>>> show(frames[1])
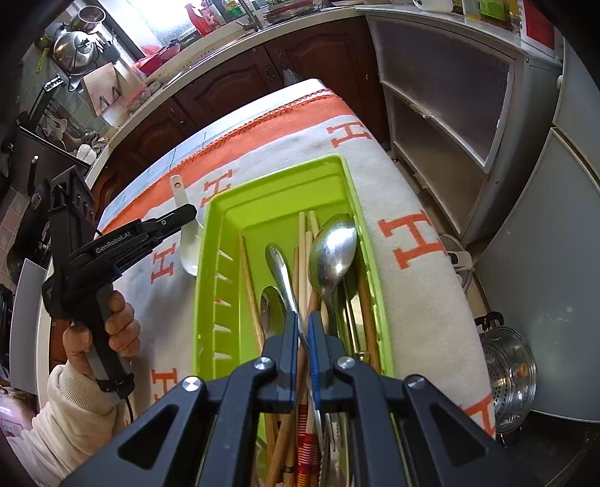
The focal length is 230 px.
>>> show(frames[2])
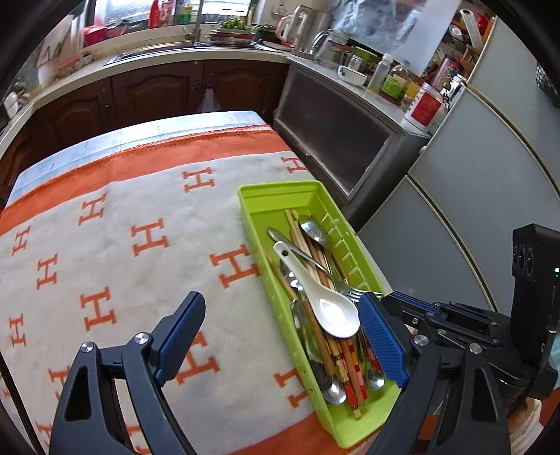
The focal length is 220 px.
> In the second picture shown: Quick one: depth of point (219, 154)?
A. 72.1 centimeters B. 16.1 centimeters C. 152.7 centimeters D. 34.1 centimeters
D
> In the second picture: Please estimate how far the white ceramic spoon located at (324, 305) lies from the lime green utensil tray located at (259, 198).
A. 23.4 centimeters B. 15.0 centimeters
B
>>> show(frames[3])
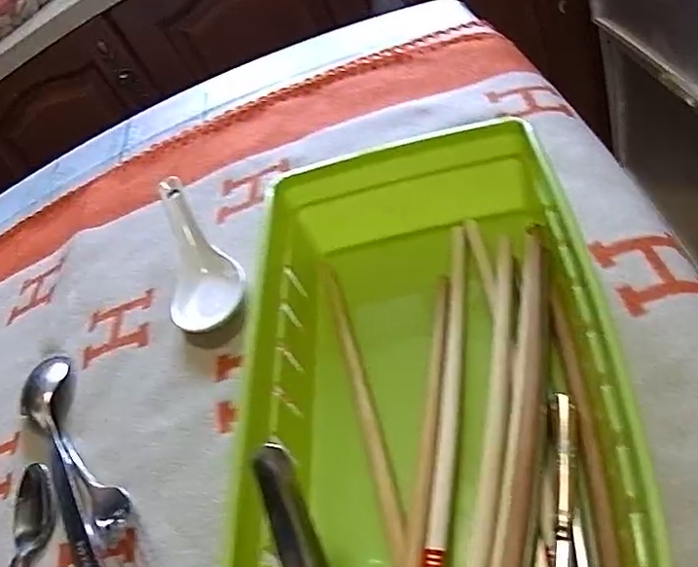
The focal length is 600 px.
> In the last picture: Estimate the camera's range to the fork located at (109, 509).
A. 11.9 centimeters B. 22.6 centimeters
B
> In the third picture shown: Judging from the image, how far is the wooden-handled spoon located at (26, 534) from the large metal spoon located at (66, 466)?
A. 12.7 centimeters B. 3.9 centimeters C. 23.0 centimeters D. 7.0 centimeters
B
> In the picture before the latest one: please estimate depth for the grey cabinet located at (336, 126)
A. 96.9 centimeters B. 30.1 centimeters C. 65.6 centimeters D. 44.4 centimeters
C
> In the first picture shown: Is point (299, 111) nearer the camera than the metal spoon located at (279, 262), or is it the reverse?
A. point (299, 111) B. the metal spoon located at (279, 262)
B
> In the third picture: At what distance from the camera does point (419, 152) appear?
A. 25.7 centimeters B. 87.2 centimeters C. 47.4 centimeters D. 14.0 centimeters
A
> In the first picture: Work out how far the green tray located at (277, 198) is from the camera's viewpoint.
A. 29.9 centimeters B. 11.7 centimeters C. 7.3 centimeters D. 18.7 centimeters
D
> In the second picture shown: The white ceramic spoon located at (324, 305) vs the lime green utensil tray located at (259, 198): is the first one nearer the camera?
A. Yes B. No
A
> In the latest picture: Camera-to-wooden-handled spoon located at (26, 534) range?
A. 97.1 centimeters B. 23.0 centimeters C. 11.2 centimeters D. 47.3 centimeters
B
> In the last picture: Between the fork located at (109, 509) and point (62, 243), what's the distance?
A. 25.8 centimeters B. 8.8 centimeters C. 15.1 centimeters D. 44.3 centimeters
A
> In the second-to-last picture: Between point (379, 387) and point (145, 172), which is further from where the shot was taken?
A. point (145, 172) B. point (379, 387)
A
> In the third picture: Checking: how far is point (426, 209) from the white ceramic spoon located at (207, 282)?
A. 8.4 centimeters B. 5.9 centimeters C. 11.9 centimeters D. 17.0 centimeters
C
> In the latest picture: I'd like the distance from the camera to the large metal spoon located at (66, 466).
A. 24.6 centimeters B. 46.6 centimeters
A
